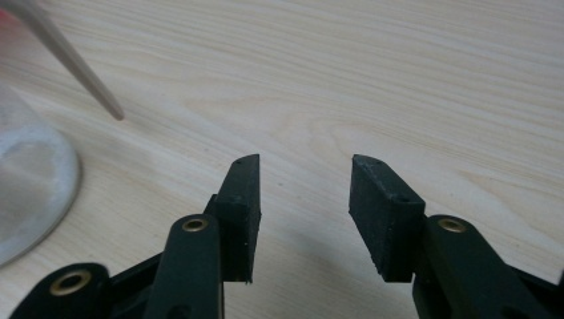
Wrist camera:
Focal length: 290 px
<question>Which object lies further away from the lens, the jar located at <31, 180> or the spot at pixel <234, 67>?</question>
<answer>The spot at pixel <234, 67>.</answer>
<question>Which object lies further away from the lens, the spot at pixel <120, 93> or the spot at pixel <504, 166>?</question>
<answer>The spot at pixel <120, 93>.</answer>
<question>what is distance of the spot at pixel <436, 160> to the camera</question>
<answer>15.1 cm.</answer>
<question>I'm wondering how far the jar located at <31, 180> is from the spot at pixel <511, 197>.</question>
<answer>23.8 cm.</answer>
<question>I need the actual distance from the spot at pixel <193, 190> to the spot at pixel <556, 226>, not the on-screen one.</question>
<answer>17.0 cm.</answer>
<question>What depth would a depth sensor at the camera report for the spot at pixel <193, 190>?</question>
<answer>14.3 cm.</answer>
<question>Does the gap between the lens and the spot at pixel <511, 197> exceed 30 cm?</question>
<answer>No.</answer>
